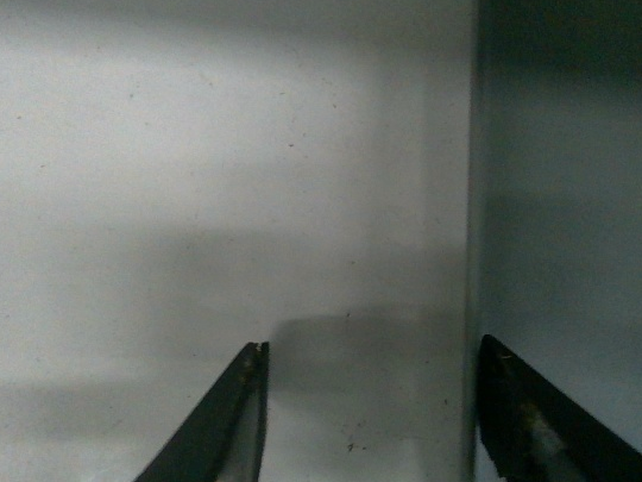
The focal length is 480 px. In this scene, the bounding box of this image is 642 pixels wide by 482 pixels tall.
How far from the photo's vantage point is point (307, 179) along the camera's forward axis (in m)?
0.11

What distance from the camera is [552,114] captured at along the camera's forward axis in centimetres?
11.0

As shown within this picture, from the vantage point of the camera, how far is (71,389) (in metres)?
0.10

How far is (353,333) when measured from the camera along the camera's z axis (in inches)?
4.16

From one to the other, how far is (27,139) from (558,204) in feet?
0.39

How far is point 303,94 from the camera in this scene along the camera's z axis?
10.8 cm

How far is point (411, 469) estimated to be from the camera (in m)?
0.10

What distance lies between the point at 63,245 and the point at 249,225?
4.0cm

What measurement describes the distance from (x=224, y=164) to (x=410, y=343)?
57 mm

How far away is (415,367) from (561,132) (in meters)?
0.06

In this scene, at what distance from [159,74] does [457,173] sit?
7.0cm

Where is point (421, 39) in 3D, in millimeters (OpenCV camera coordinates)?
(23, -46, 112)

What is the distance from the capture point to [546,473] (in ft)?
0.24

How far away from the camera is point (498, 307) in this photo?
0.353 ft

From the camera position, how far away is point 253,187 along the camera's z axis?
10.6 centimetres

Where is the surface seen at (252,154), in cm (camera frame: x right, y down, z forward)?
(-1.5, -1.9, 10.7)

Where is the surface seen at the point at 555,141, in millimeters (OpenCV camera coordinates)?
(53, -23, 109)

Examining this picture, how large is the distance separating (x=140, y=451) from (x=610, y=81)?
133 mm
